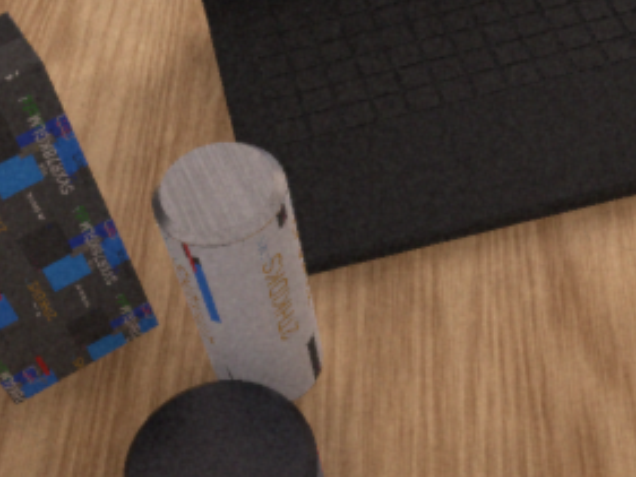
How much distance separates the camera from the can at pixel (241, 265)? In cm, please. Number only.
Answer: 38.3
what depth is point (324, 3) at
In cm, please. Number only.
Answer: 63.5
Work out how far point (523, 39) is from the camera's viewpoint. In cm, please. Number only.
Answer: 59.3
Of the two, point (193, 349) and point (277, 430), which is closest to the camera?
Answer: point (277, 430)
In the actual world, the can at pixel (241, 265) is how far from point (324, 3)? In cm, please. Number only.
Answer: 29.9
